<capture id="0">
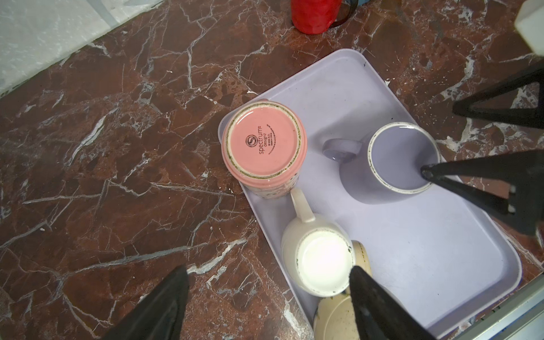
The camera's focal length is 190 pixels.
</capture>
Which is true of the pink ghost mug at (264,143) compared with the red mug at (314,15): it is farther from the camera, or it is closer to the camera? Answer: closer
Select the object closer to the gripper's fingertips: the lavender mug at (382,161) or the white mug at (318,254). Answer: the white mug
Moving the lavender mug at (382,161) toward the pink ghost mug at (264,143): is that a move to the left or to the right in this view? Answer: left
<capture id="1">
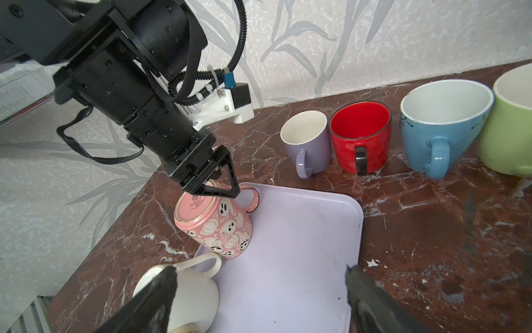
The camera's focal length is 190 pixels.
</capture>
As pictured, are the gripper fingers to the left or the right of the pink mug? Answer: right
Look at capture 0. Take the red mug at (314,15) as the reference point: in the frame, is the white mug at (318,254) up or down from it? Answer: down
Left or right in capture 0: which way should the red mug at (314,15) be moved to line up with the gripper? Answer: left
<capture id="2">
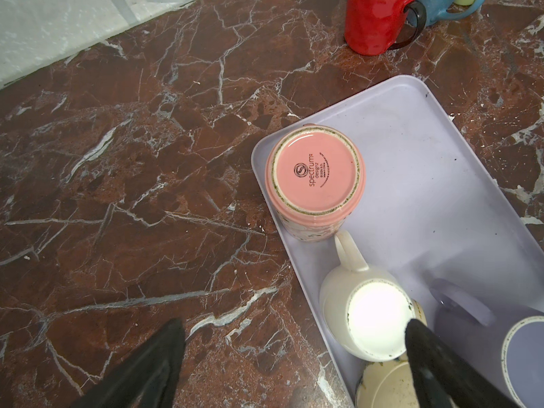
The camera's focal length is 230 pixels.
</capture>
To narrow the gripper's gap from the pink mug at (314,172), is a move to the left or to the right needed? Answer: right
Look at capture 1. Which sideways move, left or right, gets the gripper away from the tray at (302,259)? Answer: left
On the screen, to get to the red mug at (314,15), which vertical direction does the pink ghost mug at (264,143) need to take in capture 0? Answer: up
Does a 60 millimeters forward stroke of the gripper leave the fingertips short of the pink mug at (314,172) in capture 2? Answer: yep
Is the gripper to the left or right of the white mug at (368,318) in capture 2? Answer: left
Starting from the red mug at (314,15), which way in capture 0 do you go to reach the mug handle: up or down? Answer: down
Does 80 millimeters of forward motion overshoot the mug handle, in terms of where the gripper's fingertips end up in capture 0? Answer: nope
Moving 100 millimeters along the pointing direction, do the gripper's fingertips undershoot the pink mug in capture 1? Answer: yep
